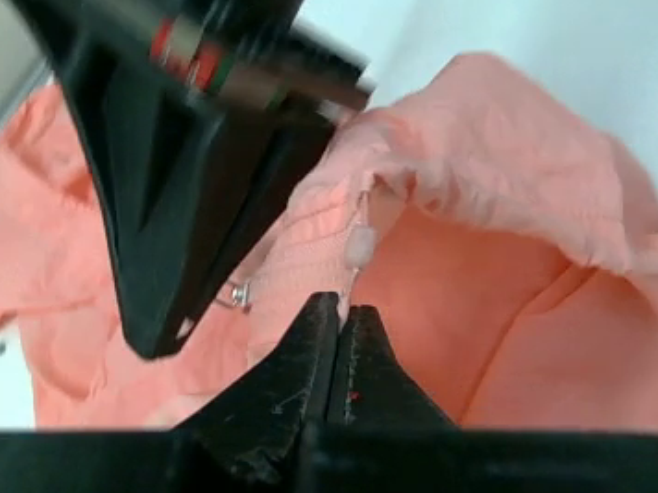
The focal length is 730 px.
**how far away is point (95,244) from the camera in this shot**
About 20.6 inches

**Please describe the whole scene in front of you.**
A crumpled coral-pink garment is spread over a pale surface. My black gripper fingers reach in from the bottom toward the edge of the fabric, where there is a small pale tab. Another black, tapered mechanical part with red and green marks comes in from the upper left.

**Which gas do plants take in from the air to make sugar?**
Carbon dioxide

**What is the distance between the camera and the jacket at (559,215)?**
About 11.0 inches

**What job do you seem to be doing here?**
Handling a garment's zipper

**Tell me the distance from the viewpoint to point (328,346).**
About 4.6 inches

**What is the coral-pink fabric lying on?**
A white surface

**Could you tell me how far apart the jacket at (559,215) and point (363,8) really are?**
About 14.2 inches

